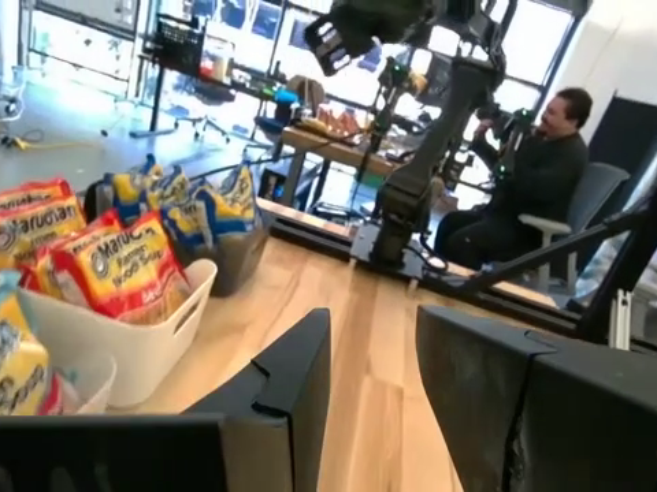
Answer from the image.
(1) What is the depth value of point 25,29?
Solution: Roughly 429 cm
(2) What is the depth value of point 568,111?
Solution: Roughly 229 cm
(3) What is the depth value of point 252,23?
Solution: Roughly 417 cm
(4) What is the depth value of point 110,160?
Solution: Roughly 329 cm
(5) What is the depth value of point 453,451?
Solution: Roughly 8 cm
